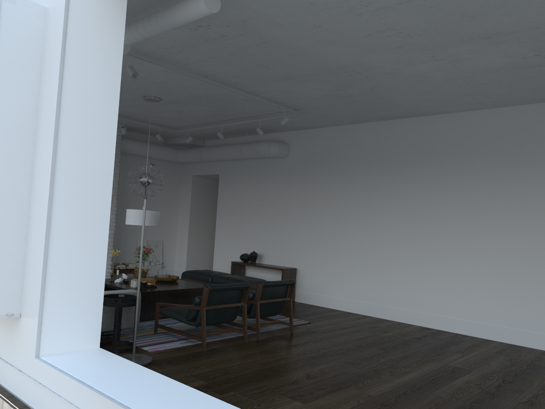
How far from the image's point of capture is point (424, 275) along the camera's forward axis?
716cm

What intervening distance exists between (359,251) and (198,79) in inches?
154

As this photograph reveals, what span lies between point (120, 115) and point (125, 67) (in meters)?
3.01

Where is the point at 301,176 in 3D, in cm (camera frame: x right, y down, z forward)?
(55, -54, 890)

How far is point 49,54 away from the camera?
3.55 m

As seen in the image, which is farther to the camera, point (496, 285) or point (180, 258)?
point (180, 258)

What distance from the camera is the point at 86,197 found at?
8.79ft

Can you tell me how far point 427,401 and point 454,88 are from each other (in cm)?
381

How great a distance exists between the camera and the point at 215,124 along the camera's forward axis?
29.4ft

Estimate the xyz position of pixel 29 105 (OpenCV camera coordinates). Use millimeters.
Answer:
(-1830, -742, 3546)

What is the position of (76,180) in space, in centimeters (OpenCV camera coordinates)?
(-109, -13, 263)

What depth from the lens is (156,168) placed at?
717 centimetres

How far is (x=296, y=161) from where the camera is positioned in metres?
9.01

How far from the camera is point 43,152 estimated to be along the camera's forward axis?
137 inches

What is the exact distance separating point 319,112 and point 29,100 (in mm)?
4818

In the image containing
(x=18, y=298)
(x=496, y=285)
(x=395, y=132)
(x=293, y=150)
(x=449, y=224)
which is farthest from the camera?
(x=293, y=150)

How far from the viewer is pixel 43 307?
8.24ft

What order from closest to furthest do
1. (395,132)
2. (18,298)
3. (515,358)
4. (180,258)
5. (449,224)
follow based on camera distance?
(18,298)
(515,358)
(449,224)
(395,132)
(180,258)

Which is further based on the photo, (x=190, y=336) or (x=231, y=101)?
(x=231, y=101)

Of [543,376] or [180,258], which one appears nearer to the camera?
[543,376]

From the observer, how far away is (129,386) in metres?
2.15

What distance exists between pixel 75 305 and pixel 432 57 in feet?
13.7

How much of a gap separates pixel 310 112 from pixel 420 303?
135 inches
